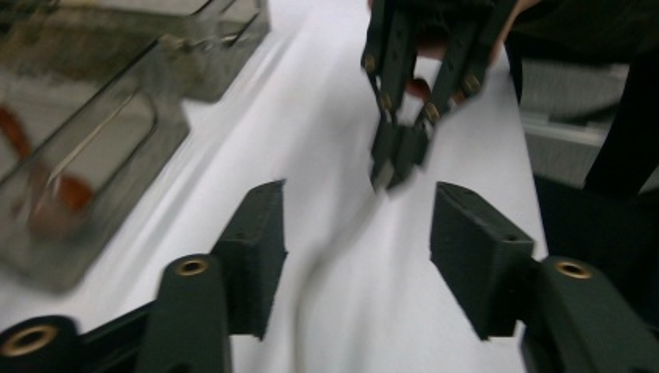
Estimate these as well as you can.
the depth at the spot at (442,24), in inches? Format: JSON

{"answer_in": 6.6}

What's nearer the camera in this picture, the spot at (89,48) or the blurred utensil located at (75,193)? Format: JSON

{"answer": "blurred utensil located at (75,193)"}

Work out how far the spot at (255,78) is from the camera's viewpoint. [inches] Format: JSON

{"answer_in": 12.7}

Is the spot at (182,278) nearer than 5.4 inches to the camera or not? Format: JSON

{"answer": true}

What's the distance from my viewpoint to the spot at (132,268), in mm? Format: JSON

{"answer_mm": 200}

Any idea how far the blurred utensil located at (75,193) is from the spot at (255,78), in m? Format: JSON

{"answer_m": 0.191}

